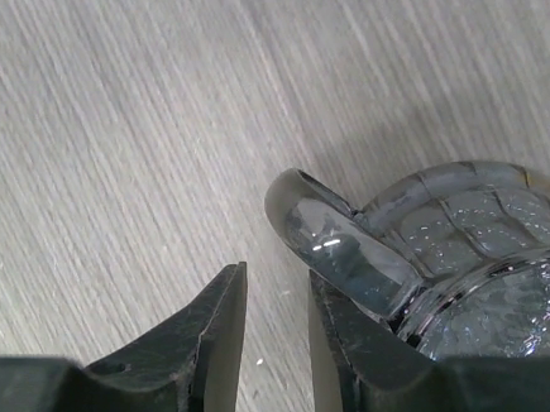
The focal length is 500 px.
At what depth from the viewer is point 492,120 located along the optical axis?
0.187 m

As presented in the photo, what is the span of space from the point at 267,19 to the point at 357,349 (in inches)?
5.75

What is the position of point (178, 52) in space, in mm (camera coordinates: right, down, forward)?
(-38, -61, 198)

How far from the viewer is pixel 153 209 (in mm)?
206

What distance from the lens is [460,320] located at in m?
0.126

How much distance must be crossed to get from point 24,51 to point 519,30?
7.67 inches

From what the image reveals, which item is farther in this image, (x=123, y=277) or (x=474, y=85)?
(x=123, y=277)

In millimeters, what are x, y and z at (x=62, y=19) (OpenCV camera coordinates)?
(-86, -75, 203)

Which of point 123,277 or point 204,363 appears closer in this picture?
point 204,363

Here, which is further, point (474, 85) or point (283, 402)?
point (283, 402)

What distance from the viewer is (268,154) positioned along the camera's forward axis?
19.8 centimetres

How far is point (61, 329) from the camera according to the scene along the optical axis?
0.217 m

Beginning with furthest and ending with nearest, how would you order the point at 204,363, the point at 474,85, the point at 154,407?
the point at 474,85 → the point at 204,363 → the point at 154,407

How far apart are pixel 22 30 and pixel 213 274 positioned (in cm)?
12.7

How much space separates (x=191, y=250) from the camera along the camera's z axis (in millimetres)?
206

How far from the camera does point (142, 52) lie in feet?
0.657

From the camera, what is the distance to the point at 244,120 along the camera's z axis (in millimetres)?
198

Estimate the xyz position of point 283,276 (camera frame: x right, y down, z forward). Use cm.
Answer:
(0.4, 2.9, 20.2)

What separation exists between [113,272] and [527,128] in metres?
0.176

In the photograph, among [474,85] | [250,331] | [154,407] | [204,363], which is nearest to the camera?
[154,407]

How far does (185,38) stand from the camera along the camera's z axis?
0.649 feet

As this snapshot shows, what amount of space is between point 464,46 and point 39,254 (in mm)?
193

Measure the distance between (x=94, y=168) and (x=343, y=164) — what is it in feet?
0.337
